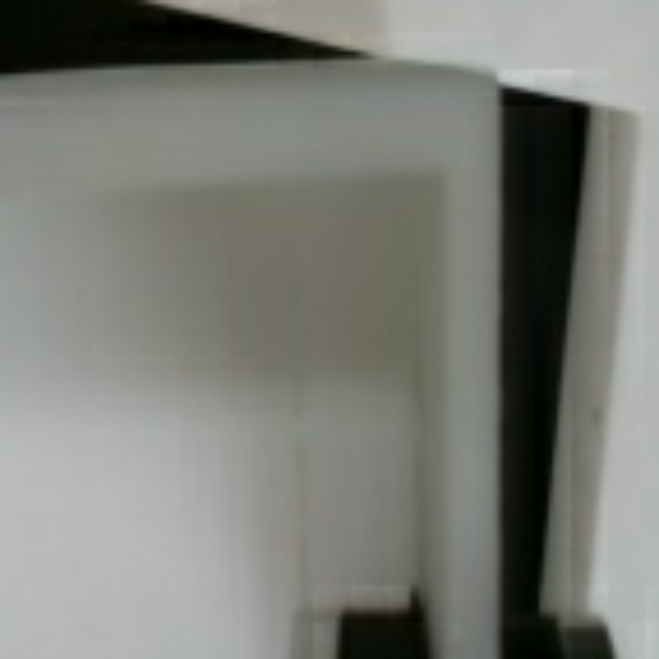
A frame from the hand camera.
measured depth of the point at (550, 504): 18.3 centimetres
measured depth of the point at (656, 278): 14.8 centimetres
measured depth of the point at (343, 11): 14.3 centimetres
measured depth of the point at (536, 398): 18.0 centimetres
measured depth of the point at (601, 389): 15.4 centimetres
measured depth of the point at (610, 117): 15.7 centimetres
